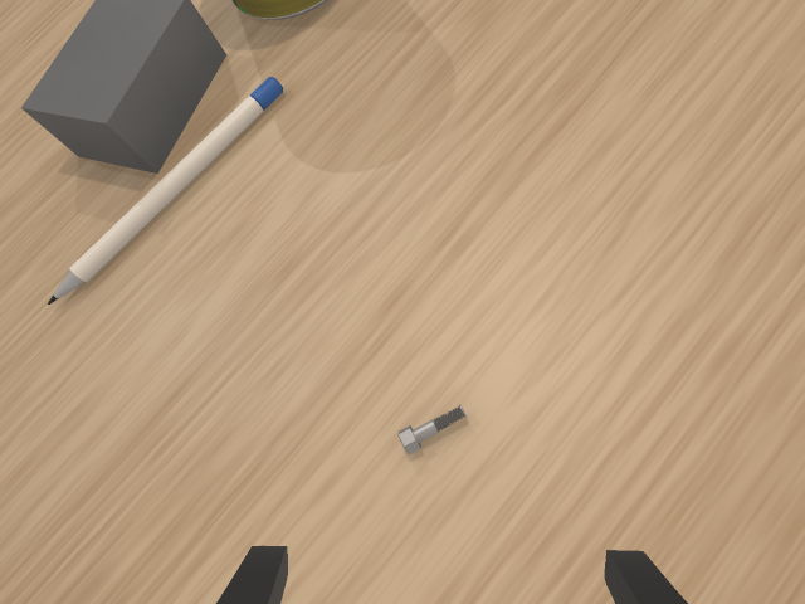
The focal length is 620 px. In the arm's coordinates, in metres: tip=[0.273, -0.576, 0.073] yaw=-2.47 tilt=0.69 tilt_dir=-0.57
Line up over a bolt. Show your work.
Bolt: pixel (428, 429)
Spot straight below the gripper: (493, 568)
Error right in the image ≈ -0.019 m
Error up in the image ≈ 0.042 m
Image right, in the arm's axes = (cos(yaw), sin(yaw)) = (cos(-2.47), sin(-2.47)) = (-0.783, -0.622)
Image up, in the arm's axes = (-sin(yaw), cos(yaw)) = (0.622, -0.783)
Move = error right × image right + error up × image up = -0.019 × (-0.783, -0.622) + 0.042 × (0.622, -0.783) = (0.041, -0.021) m
Goal = tip + move = (0.273, -0.576) + (0.041, -0.021) = (0.314, -0.597) m
Distance to move = √(0.041² + (-0.021)²) = 0.046 m
Already lined up (within 0.02 m)? 0.046 ≥ 0.02, so no
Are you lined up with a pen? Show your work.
Pen: pixel (169, 186)
Spot straight below the gripper: (493, 568)
Error right in the image ≈ -0.139 m
Error up in the image ≈ 0.159 m
Image right, in the arm's axes = (cos(yaw), sin(yaw)) = (cos(-2.47), sin(-2.47)) = (-0.783, -0.622)
Image up, in the arm's axes = (-sin(yaw), cos(yaw)) = (0.622, -0.783)
Move = error right × image right + error up × image up = -0.139 × (-0.783, -0.622) + 0.159 × (0.622, -0.783) = (0.208, -0.038) m
Goal = tip + move = (0.273, -0.576) + (0.208, -0.038) = (0.481, -0.614) m
Distance to move = √(0.208² + (-0.038)²) = 0.211 m
Lined up (within 0.02 m)? 0.211 ≥ 0.02, so no
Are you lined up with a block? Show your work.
Block: pixel (127, 81)
Spot straight below the gripper: (493, 568)
Error right in the image ≈ -0.148 m
Error up in the image ≈ 0.197 m
Image right, in the arm's axes = (cos(yaw), sin(yaw)) = (cos(-2.47), sin(-2.47)) = (-0.783, -0.622)
Image up, in the arm's axes = (-sin(yaw), cos(yaw)) = (0.622, -0.783)
Move = error right × image right + error up × image up = -0.148 × (-0.783, -0.622) + 0.197 × (0.622, -0.783) = (0.238, -0.062) m
Goal = tip + move = (0.273, -0.576) + (0.238, -0.062) = (0.511, -0.638) m
Distance to move = √(0.238² + (-0.062)²) = 0.246 m
Lined up (within 0.02 m)? 0.246 ≥ 0.02, so no
